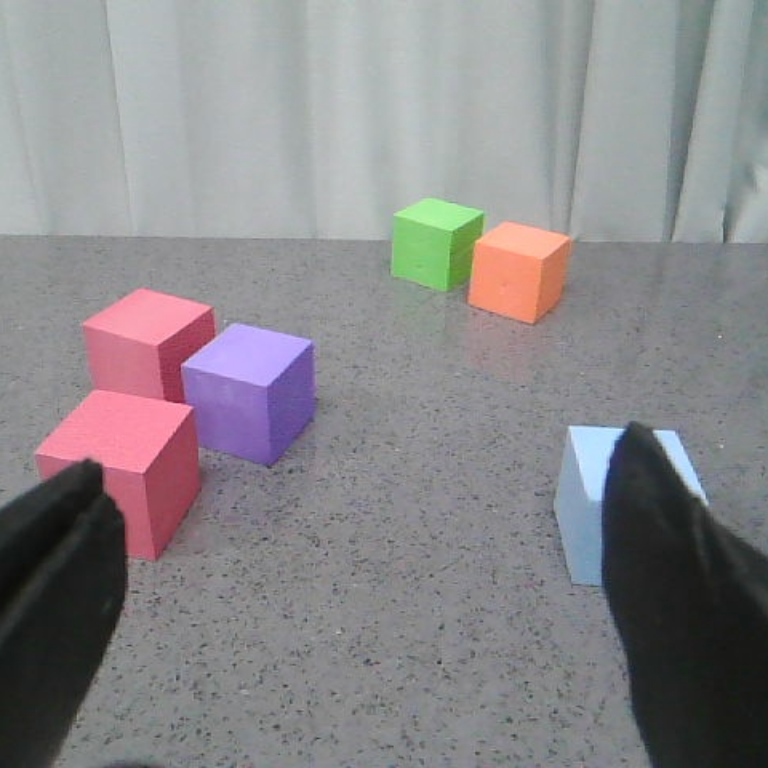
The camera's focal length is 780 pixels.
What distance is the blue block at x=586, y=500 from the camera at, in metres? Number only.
0.38
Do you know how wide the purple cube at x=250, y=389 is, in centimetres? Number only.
9
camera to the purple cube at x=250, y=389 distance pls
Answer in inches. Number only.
18
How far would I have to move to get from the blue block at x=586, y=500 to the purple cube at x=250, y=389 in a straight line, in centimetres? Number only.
20
